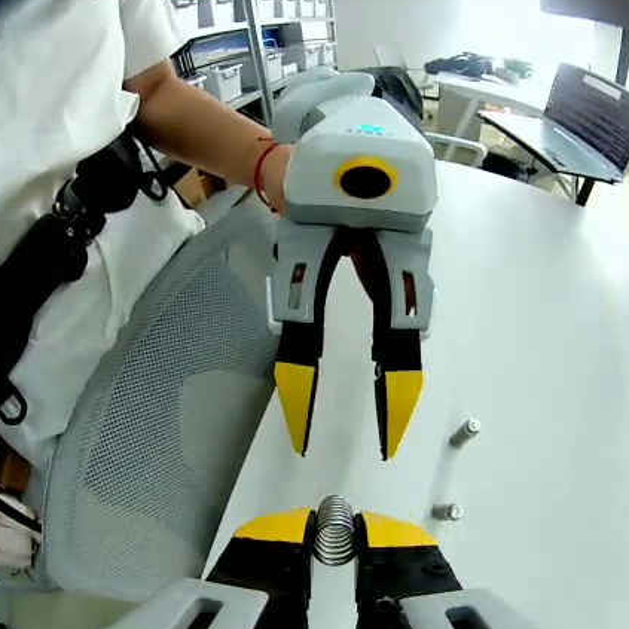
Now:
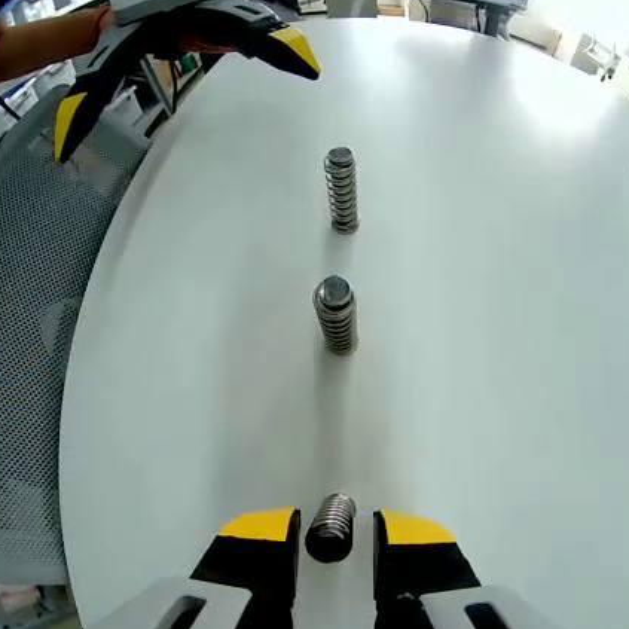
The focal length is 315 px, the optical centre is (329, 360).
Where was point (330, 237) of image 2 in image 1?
[443, 451]
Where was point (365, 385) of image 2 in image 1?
[439, 540]
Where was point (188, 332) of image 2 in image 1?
[349, 488]
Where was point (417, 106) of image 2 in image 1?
[517, 335]
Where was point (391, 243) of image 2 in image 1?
[474, 463]
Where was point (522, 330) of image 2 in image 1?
[525, 523]
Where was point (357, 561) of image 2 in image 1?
hidden
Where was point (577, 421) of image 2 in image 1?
[540, 573]
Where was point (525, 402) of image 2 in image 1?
[514, 560]
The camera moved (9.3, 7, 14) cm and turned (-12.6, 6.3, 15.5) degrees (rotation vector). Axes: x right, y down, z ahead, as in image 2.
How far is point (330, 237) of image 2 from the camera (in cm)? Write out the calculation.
In image 1: (443, 451)
Lens distortion: too large to triangulate
Depth by eye ≈ 17.9 cm
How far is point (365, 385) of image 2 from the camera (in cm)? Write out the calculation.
In image 1: (439, 540)
Lens distortion: too large to triangulate
Depth by eye ≈ 15.6 cm
